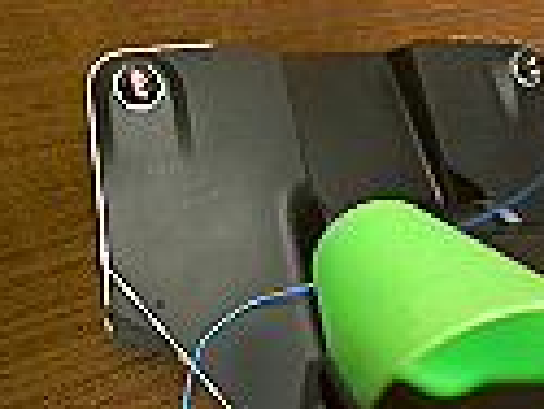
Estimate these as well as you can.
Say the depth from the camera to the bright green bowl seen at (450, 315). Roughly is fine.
about 11 centimetres
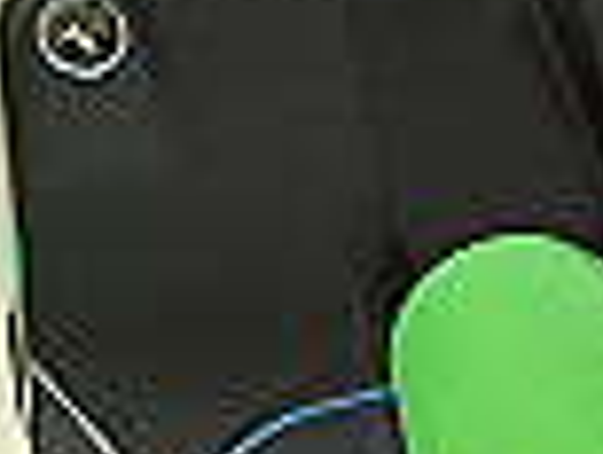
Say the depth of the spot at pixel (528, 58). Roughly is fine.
about 55 centimetres
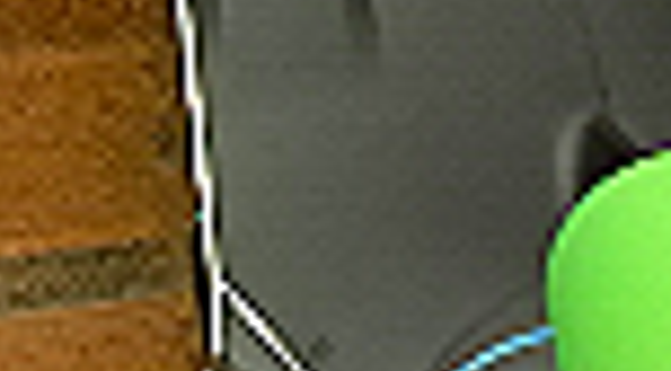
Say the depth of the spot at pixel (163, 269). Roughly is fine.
about 59 centimetres
